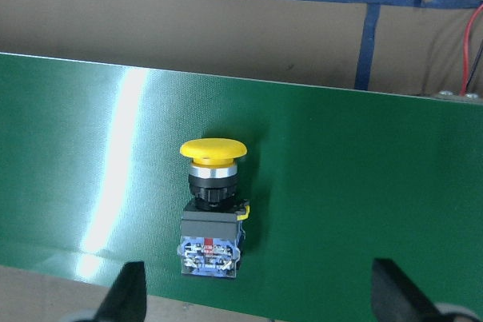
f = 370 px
1. which direction should the robot hand go, and how much, to face the yellow button at 213,153 straight on
0.02 m left and 0.04 m up
2. Compute the distance along the gripper's forward axis from the finger tips to the yellow button at 213,153.
0.05 m
